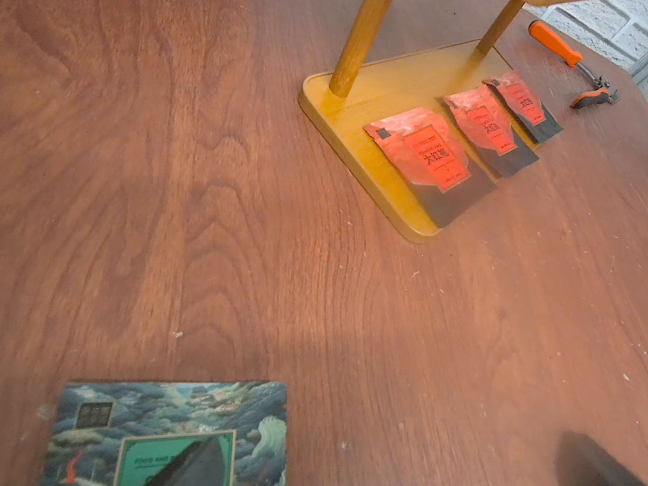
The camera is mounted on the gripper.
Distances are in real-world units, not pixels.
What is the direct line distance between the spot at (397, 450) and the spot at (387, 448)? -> 0.6 cm
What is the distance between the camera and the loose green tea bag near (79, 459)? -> 14.3 cm
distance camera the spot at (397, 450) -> 17.6 cm
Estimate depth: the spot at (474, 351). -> 21.5 cm
